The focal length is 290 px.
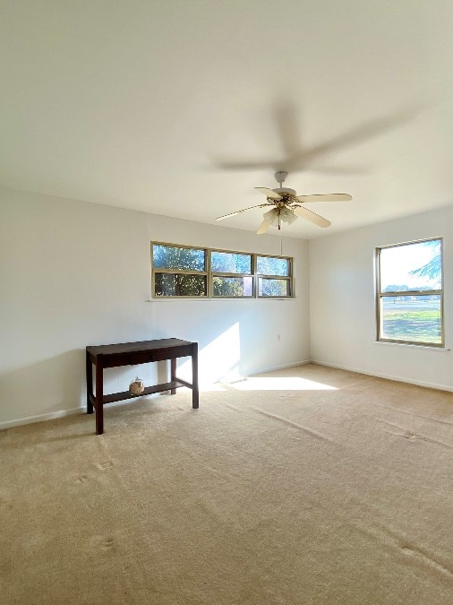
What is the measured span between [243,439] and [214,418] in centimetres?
57

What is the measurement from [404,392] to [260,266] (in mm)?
2856

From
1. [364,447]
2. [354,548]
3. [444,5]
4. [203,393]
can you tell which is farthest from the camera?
[203,393]

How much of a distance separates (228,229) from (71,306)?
2.54 meters

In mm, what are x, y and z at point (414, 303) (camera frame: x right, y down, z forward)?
(2782, 15, 4287)

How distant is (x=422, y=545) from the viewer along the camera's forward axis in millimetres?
1473

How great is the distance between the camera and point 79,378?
3.34m

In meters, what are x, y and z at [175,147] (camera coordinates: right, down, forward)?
(-0.39, -1.18, 2.24)

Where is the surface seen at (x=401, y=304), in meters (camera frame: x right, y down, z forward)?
(2.68, 0.03, 4.45)

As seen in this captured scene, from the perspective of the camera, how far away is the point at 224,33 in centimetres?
132

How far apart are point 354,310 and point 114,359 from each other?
3946mm

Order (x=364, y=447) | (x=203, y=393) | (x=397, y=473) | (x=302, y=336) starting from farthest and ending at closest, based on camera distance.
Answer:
(x=302, y=336)
(x=203, y=393)
(x=364, y=447)
(x=397, y=473)

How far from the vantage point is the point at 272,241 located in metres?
5.22

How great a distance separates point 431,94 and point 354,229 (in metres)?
3.39

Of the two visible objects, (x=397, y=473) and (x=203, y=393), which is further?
(x=203, y=393)

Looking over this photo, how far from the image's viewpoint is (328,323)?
5.47 m

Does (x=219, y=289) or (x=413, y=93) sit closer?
(x=413, y=93)

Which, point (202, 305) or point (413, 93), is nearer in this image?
point (413, 93)

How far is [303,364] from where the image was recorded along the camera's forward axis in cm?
564

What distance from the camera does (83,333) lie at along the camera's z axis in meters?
3.40

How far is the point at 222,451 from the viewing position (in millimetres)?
2430

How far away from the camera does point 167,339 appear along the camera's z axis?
390 cm

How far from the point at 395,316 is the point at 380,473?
306 centimetres
